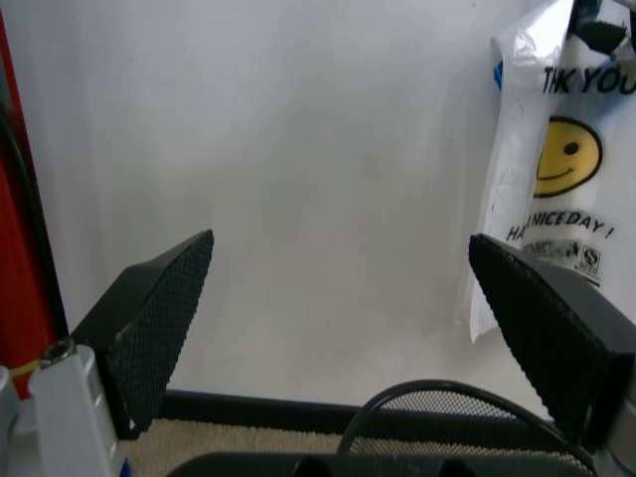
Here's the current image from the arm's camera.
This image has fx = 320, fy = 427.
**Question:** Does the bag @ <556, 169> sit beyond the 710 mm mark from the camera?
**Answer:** No.

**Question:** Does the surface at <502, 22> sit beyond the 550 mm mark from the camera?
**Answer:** No.

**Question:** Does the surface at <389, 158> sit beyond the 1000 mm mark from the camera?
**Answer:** No.

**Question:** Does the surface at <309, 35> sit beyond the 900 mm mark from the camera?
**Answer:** No.

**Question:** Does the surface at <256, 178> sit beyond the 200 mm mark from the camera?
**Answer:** Yes.

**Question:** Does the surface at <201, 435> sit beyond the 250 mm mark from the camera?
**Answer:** Yes.

